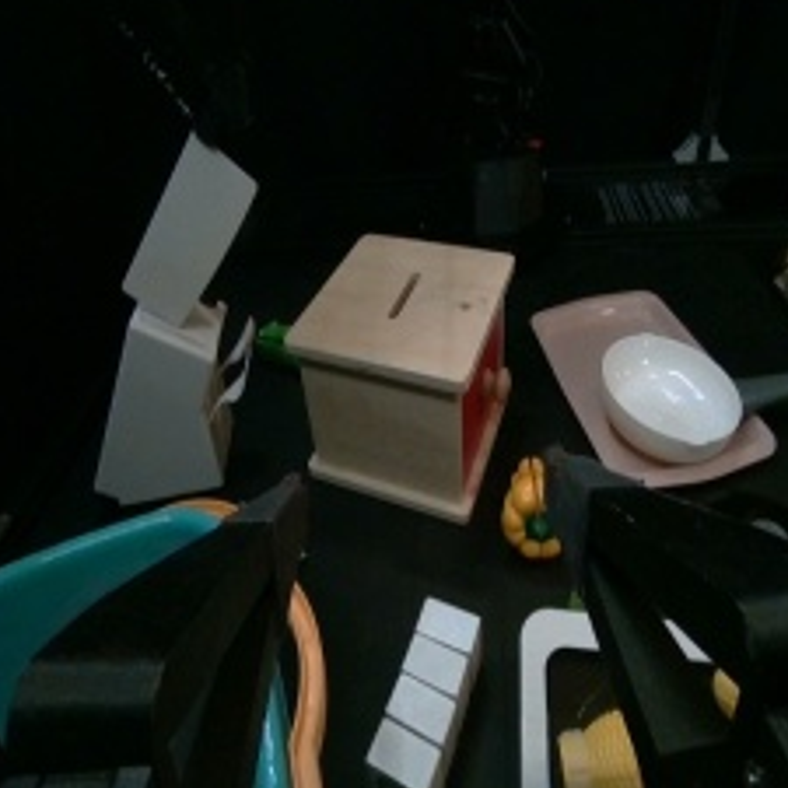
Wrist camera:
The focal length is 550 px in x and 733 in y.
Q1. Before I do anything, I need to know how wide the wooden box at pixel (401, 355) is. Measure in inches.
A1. roughly 6.8 inches

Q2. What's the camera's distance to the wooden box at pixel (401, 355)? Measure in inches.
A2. roughly 14.2 inches

